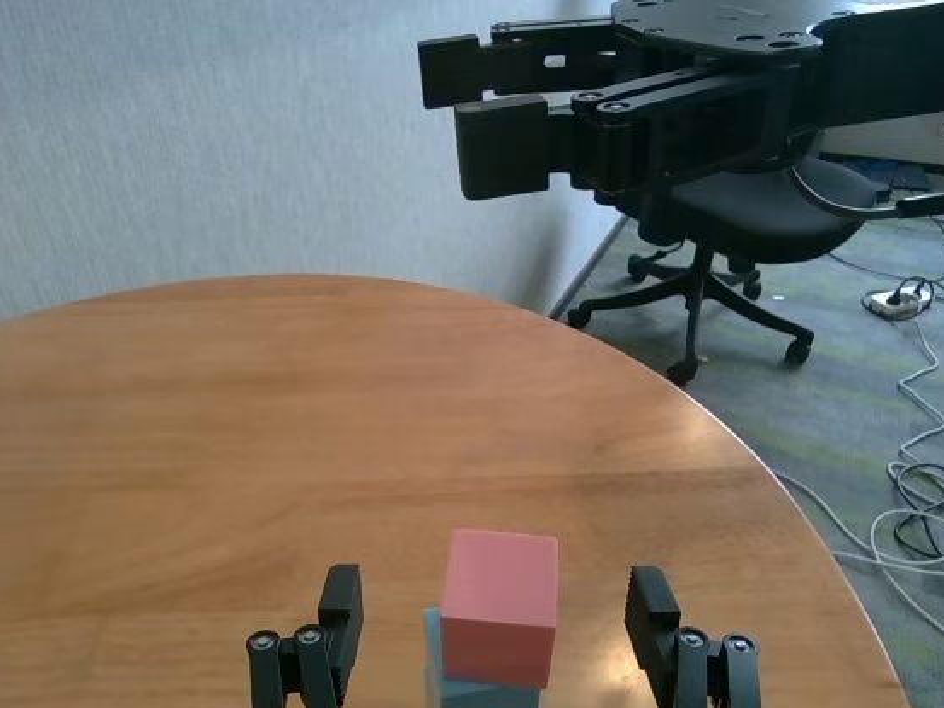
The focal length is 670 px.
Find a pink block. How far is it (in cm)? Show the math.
Position in the image: (501, 596)
Edge pixels: (442, 604), (554, 613)
Span in pixels = √((554 − 442)² + (613 − 604)²) = 112 px
Actual span ≈ 2.6 cm
Depth = focal length × actual span ÷ span in pixels = 670 × 2.6 ÷ 112 = 15.6 cm
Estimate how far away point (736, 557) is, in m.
0.30
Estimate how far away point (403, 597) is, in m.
0.28
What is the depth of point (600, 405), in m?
0.39
